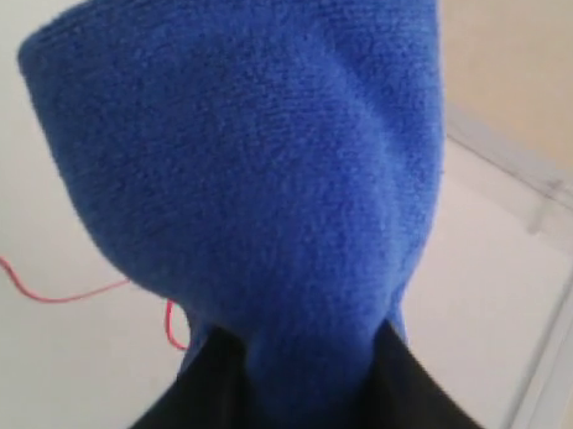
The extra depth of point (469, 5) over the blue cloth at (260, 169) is 196 mm.
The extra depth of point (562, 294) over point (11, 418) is 32 mm.
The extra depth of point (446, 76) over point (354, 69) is 176 mm.
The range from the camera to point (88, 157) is 88 mm.
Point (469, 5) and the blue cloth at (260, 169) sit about 234 mm from each other.
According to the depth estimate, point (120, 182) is 88 mm from the camera.
